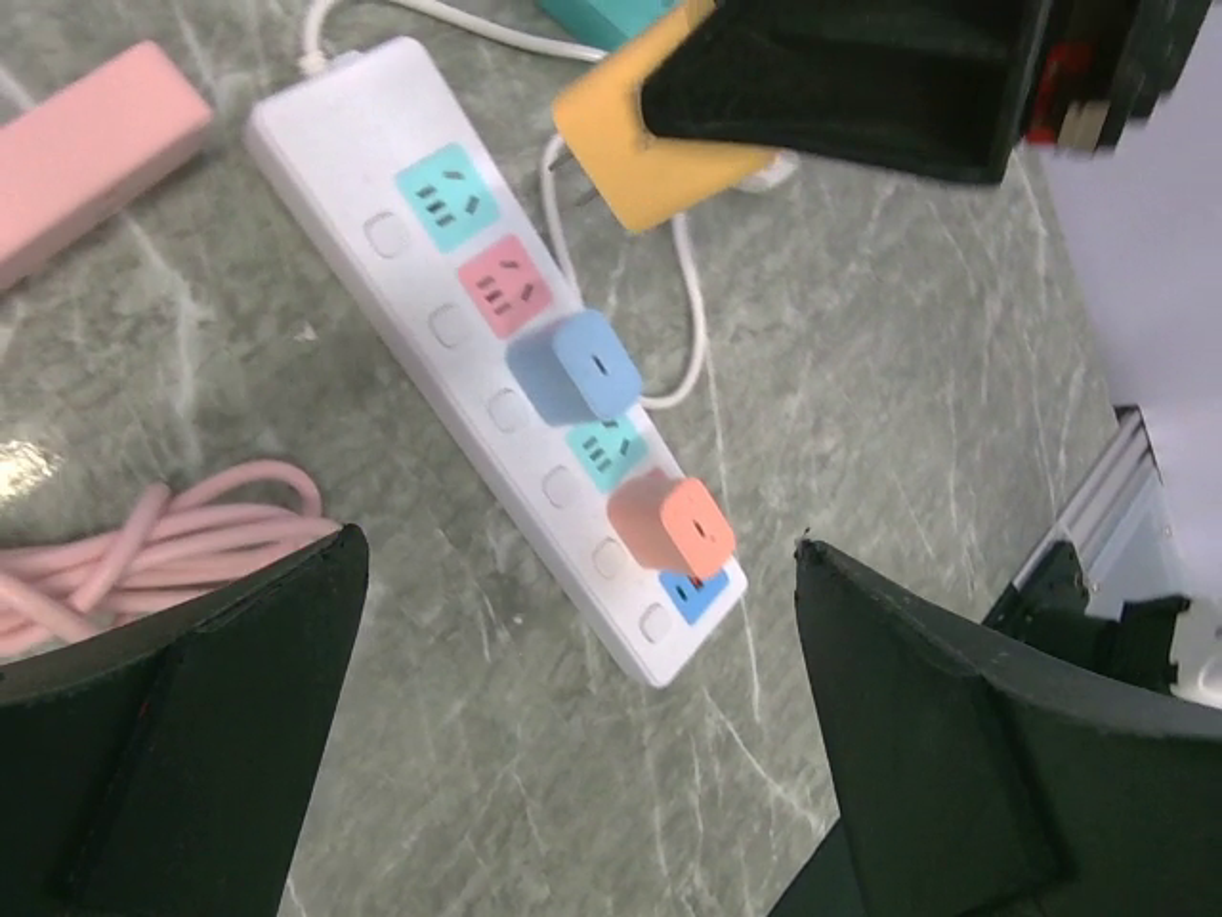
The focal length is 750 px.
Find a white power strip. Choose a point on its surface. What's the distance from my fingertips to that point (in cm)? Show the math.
Where the fingertips would meet: at (578, 552), depth ≈ 14.9 cm
White power strip: at (367, 148), depth ≈ 28.4 cm
Ahead = object depth − fingertip depth = 28.4 − 14.9 = 13.5 cm
Right of the fingertips ≈ -8.6 cm
Down from the fingertips ≈ -13.8 cm
Total distance = √(ahead² + right² + down²) = √(13.5² + (-8.6)² + (-13.8)²) = 21.1 cm
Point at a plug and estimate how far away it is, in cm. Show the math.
Location: (669, 520)
Opposite edges: (640, 478), (707, 578)
Size in the image = √((707 − 640)² + (578 − 478)²) = 120 px
True size ≈ 5.4 cm
Depth = focal length × true size ÷ size in the image = 750 × 5.4 ÷ 120 = 33.8 cm
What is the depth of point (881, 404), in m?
0.503
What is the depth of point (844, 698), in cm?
11.8
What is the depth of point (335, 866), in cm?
30.7
